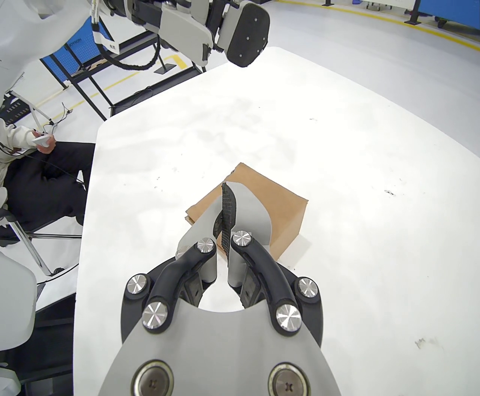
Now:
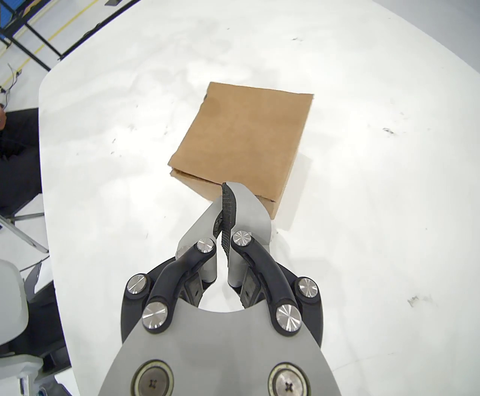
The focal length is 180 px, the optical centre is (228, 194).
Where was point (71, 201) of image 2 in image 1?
[110, 223]
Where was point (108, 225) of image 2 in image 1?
[140, 248]
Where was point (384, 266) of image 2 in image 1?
[387, 308]
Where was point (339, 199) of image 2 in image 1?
[345, 245]
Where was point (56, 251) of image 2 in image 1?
[86, 264]
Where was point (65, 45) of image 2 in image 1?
[118, 98]
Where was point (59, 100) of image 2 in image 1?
[115, 141]
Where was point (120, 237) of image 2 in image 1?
[148, 259]
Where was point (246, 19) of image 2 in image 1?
[273, 102]
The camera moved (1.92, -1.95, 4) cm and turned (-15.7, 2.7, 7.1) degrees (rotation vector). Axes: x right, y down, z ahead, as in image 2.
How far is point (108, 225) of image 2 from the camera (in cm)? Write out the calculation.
Same point in image 1: (140, 248)
Lens distortion: small
Without the rotation = (140, 248) rotated by (15.7, -2.7, -7.1) degrees = (138, 208)
Disparity in x = 138 - 108 = 30 px
Pixels from centre = 138 - 228 = -90 px
Depth = (focal length · move right - pixels from centre · move ahead) / disparity = (180 · 1.92 - (-90) · 4) / 30 = (345.6 - (-360)) / 30 = 705.6 / 30 = 23.5 cm
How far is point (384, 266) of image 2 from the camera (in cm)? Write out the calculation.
Same point in image 1: (387, 308)
Lens distortion: too large to triangulate
Estimated depth ≈ 14.6 cm
